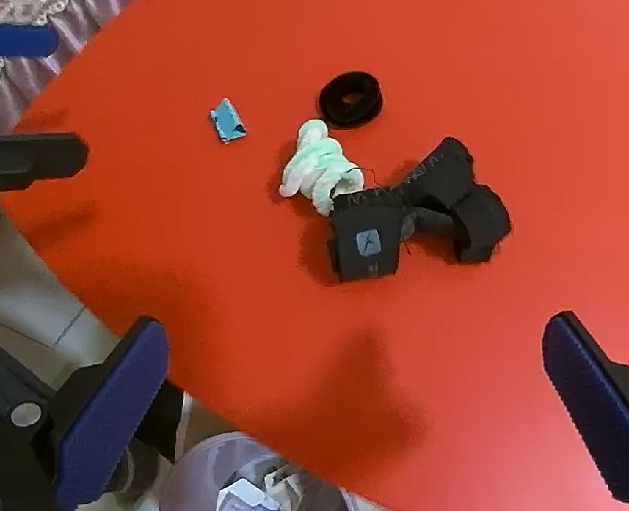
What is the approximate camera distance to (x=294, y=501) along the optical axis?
0.566 meters

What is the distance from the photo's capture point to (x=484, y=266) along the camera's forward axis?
0.207 metres

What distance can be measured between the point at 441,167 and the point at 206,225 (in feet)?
0.410

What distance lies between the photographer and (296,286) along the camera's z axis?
21.7 centimetres

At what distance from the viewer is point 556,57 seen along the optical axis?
252mm

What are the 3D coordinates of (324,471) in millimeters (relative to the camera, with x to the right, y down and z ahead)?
(3, 94, 181)

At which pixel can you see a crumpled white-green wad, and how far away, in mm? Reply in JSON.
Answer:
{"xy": [316, 168], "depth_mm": 209}

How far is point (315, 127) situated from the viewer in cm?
21.8

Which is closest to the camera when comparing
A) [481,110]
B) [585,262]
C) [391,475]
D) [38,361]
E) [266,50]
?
[391,475]

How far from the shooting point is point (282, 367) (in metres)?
0.203

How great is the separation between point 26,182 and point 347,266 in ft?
0.424

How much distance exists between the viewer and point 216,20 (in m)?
0.309

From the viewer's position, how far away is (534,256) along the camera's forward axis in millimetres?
204

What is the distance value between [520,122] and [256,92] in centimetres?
16.3

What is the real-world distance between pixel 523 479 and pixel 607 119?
213mm

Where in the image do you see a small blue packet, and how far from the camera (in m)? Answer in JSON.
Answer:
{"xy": [227, 120], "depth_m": 0.255}

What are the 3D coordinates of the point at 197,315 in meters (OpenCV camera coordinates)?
(-0.058, 0.031, 0.218)

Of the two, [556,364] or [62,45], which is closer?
[556,364]

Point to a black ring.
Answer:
(350,98)

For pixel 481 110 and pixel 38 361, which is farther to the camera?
pixel 38 361
